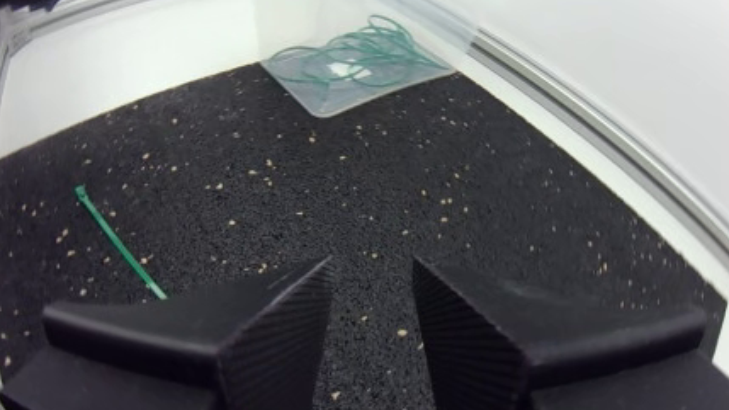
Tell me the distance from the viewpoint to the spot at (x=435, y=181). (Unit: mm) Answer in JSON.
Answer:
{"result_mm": 350}
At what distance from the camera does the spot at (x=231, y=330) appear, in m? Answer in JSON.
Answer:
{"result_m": 0.047}
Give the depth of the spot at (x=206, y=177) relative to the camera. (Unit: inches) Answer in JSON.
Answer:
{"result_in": 12.3}
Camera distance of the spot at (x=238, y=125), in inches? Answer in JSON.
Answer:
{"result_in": 14.2}
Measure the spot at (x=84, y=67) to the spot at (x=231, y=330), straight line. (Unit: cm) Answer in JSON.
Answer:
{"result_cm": 54.9}
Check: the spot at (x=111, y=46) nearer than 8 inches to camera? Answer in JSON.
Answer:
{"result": false}
